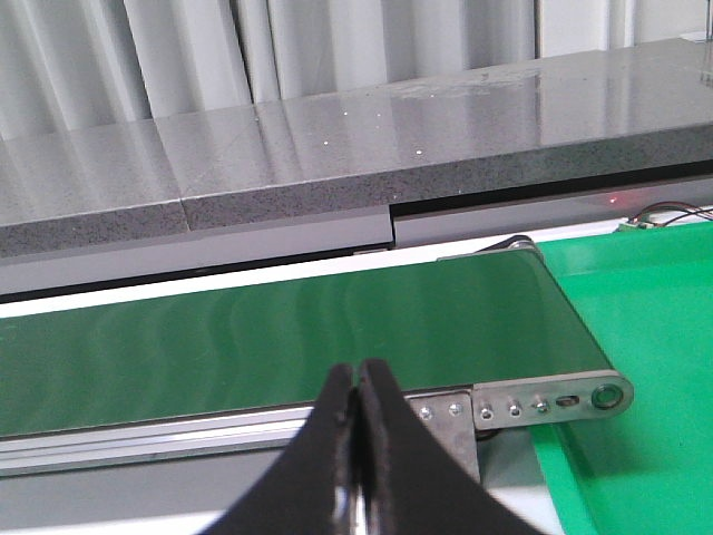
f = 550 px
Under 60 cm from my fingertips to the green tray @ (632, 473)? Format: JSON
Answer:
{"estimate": true}
